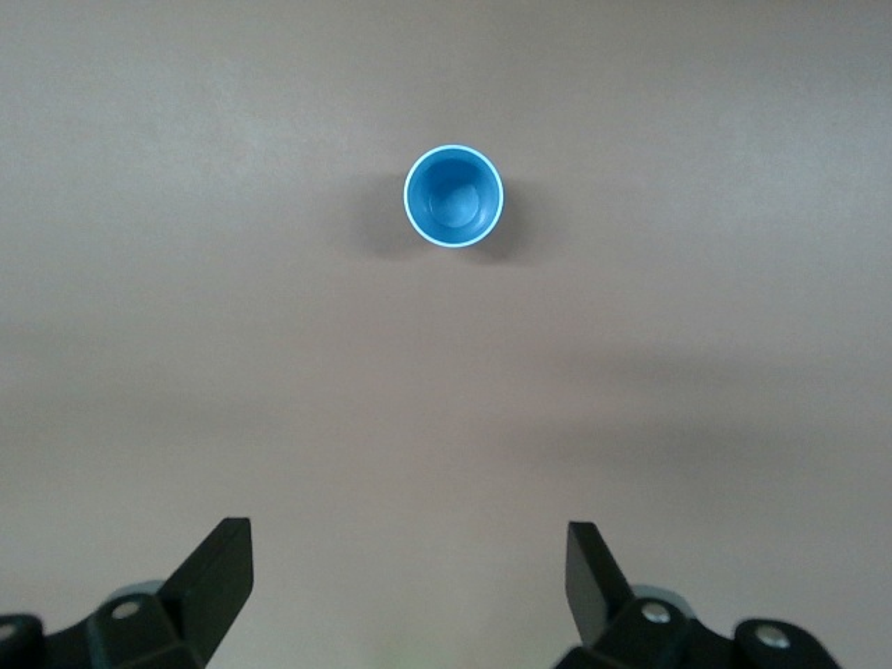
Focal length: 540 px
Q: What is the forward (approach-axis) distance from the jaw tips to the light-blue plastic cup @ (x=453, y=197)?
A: About 37.6 cm, forward only.
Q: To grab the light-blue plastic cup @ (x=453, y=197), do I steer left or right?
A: Hmm, right.
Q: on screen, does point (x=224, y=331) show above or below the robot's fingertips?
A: Point (x=224, y=331) appears above the robot's fingertips in the frame.
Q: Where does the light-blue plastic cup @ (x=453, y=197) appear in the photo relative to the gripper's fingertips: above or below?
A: In the photo, the light-blue plastic cup @ (x=453, y=197) is above the gripper's fingertips.
